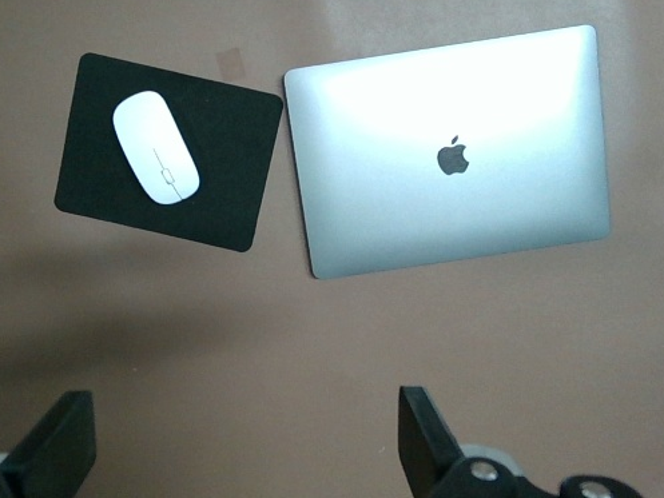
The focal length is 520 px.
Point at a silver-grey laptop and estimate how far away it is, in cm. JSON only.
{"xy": [448, 152], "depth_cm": 50.8}
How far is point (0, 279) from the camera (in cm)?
54.0
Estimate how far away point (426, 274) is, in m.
0.53
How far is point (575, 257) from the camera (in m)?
0.52
